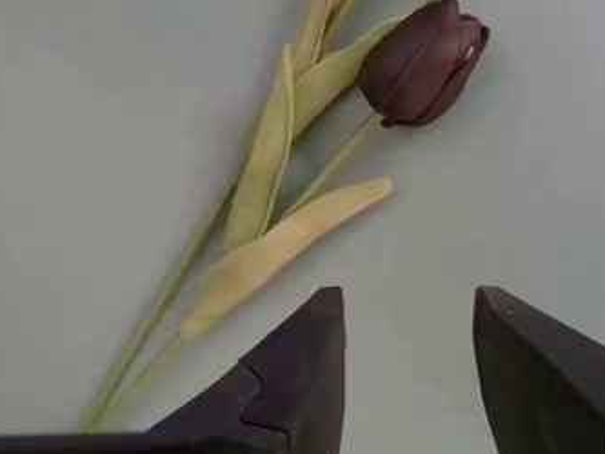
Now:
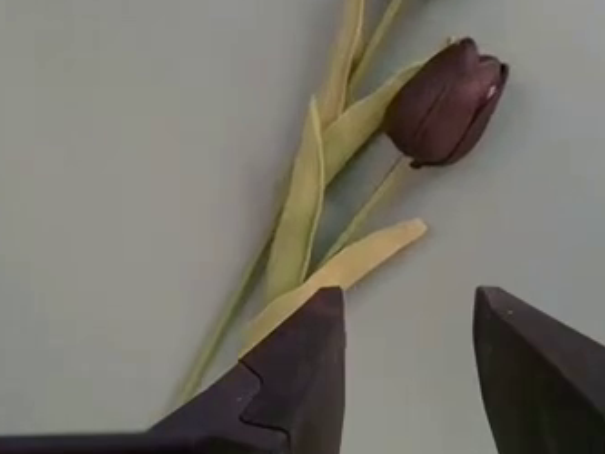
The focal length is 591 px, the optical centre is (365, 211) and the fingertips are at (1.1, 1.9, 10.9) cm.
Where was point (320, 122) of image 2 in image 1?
[293, 71]
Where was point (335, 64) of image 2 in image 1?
[312, 12]
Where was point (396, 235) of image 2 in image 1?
[363, 192]
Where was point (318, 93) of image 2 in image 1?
[293, 42]
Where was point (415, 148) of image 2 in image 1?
[387, 105]
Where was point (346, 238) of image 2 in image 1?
[311, 192]
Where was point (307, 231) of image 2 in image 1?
[272, 181]
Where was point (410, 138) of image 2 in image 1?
[383, 94]
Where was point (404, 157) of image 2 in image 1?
[375, 114]
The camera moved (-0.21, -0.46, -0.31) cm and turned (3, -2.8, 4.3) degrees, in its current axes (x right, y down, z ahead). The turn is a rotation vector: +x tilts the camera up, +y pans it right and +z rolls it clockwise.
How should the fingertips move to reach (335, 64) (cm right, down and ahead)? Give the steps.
Same point in image 1: (312, 12)
Lens distortion: small
With the camera's turn undone = (312, 12) rotated by (-3, 2.8, -4.3) degrees = (328, 50)
Parallax in y = 50 - 64 = -14 px
Pixels from centre = 50 - 211 = -161 px
Depth = (focal length × move down - pixels from centre × move ahead) / parallax = (591 × (-0.46) - (-161) × (-0.31)) / (-14) = (-271.86 - 49.91) / (-14) = -321.77 / (-14) = 23.0 cm
Right of the camera = (x - centre x) × depth / focal length = (335 - 365) × 23.0 / 591 = -1.2 cm
Down from the camera = (y - centre y) × depth / focal length = (64 - 211) × 23.0 / 591 = -5.7 cm
Offset = (right, down, depth) - fingertips = (-1.2, -5.7, 23.0) - (1.1, 1.9, 10.9) = (-2.3, -7.6, 12.1) cm
Between the fingers? no
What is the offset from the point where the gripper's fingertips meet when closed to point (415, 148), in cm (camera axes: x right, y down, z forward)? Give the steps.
Same point in image 1: (387, 105)
Lens distortion: small
With the camera's turn undone = (387, 105) rotated by (-3, 2.8, -4.3) degrees = (409, 134)
Parallax in y = 134 - 148 = -14 px
Pixels from centre = 134 - 211 = -77 px
Depth = (focal length × move down - pixels from centre × move ahead) / parallax = (591 × (-0.46) - (-77) × (-0.31)) / (-14) = (-271.86 - 23.87) / (-14) = -295.73 / (-14) = 21.1 cm
Right of the camera = (x - centre x) × depth / focal length = (415 - 365) × 21.1 / 591 = 1.8 cm
Down from the camera = (y - centre y) × depth / focal length = (148 - 211) × 21.1 / 591 = -2.2 cm
Offset = (right, down, depth) - fingertips = (1.8, -2.2, 21.1) - (1.1, 1.9, 10.9) = (0.7, -4.1, 10.2) cm
Between the fingers? no
